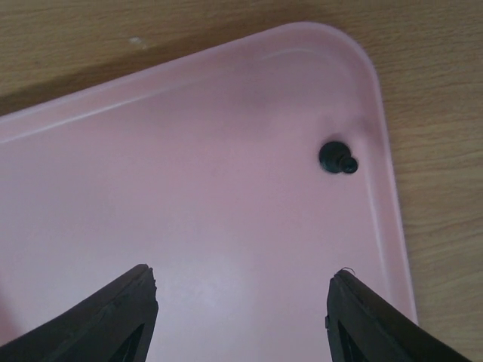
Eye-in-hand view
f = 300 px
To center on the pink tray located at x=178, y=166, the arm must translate left.
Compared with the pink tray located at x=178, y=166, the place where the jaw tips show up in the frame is lower.
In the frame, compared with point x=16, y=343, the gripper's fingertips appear higher.
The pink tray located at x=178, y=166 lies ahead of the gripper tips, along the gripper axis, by 6cm.
